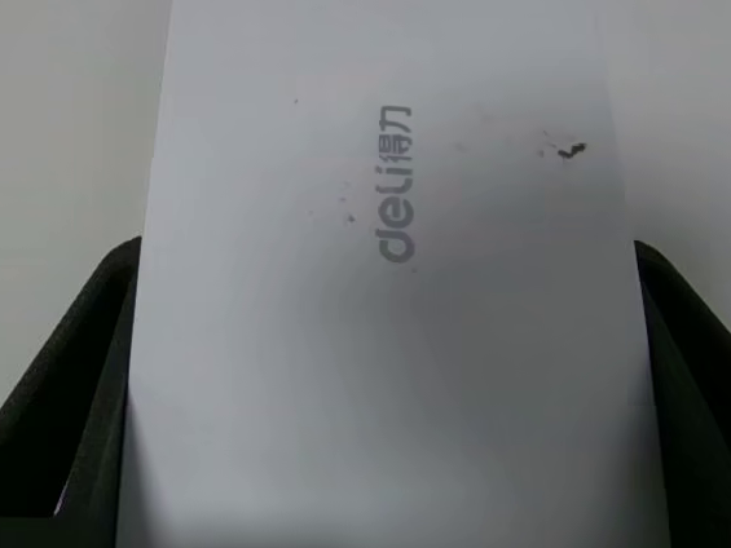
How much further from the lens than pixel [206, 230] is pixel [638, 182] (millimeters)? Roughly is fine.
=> 76
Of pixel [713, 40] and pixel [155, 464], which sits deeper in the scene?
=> pixel [713, 40]
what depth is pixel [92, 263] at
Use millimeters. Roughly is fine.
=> 155
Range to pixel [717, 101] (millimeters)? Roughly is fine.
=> 193
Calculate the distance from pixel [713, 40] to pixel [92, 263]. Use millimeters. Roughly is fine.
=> 148
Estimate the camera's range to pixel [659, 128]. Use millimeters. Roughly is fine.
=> 189
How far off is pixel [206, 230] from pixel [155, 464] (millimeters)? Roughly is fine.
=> 30
